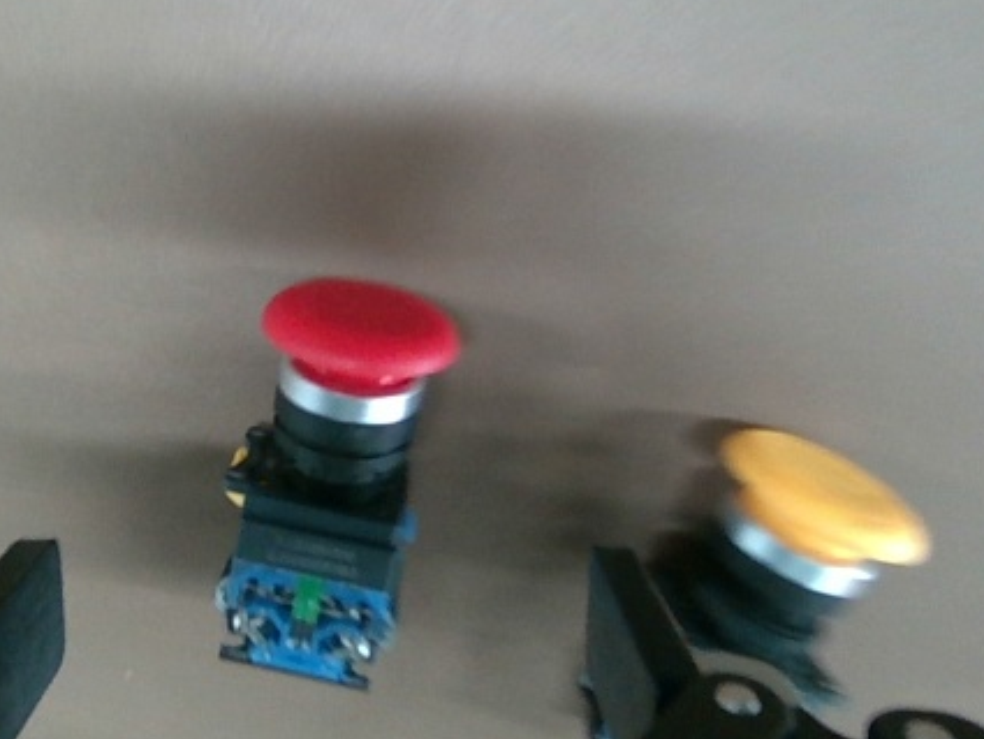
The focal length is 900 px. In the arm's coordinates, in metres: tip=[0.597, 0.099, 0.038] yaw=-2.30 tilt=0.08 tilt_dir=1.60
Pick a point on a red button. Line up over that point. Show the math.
Red button: at (343, 483)
Where the gripper would land: (342, 525)
Offset right in the image ≈ 0.000 m
Offset up in the image ≈ 0.008 m
Image right, in the arm's axes = (cos(yaw), sin(yaw)) = (cos(-2.30), sin(-2.30)) = (-0.666, -0.746)
Image up, in the arm's axes = (-sin(yaw), cos(yaw)) = (0.746, -0.666)
Move = offset right × image right + offset up × image up = 0.000 × (-0.666, -0.746) + 0.008 × (0.746, -0.666) = (0.006, -0.005) m
New position = tip + move = (0.597, 0.099) + (0.006, -0.005) = (0.603, 0.094) m
Length of the move = √(0.006² + (-0.005)²) = 0.008 m
Lined up to begin with (within 0.02 m)? 0.008 < 0.02, so yes
